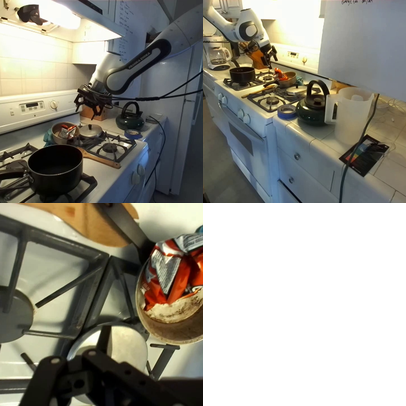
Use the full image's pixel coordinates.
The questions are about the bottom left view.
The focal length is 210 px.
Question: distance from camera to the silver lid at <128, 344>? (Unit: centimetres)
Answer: It's about 35.9 cm away.

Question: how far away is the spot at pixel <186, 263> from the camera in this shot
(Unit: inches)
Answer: Approximately 9.2 in.

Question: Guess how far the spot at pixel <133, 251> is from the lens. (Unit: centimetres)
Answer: About 31.9 cm.

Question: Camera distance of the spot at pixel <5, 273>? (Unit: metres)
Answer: Roughly 0.299 m from the viewpoint.

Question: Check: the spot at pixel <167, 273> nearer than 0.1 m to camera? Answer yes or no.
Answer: no

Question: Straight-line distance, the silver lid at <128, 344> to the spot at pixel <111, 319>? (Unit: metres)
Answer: Roughly 0.057 m.

